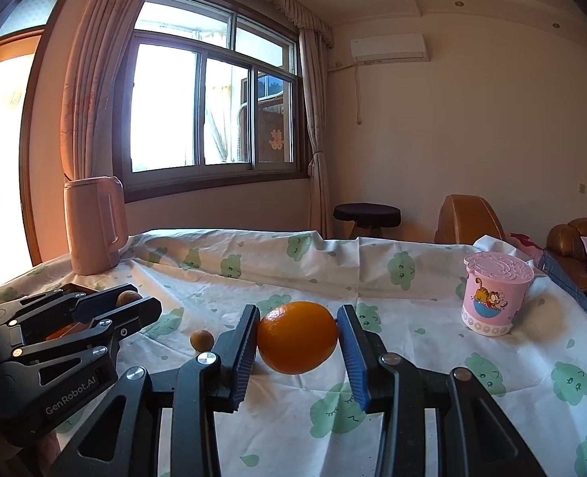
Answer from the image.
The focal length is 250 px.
closer to camera: the brown fruit seen at (127, 297) or the pink lidded cup seen at (494, 298)?
A. the pink lidded cup
B. the brown fruit
B
How much distance separates the camera from the orange seen at (297, 336)?
A. 9.8 cm
B. 6.5 cm
A
the depth at pixel (203, 332)?
A. 12.1 cm
B. 23.6 cm
B
